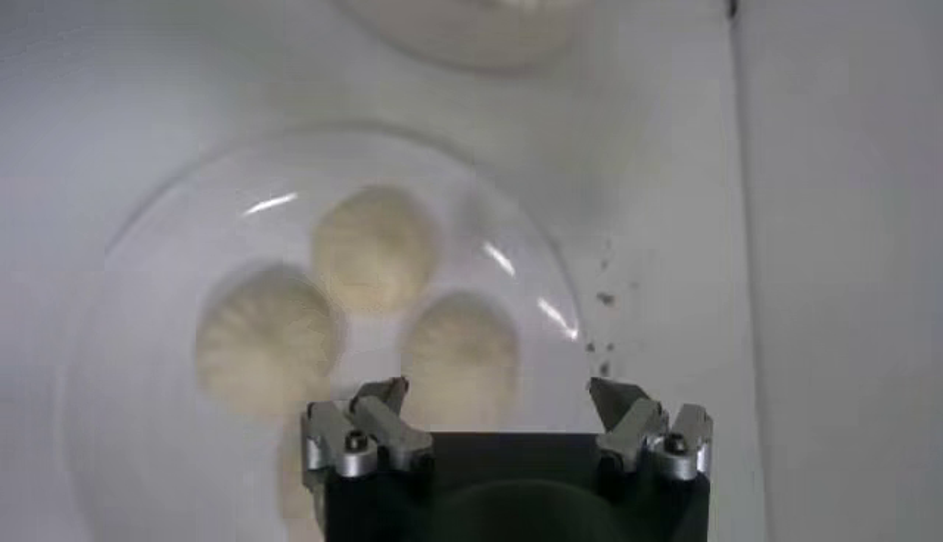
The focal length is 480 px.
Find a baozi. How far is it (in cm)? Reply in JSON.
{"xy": [503, 398], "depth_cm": 33.0}
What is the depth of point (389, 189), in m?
0.328
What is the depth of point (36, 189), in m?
0.286
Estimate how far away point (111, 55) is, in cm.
30.6
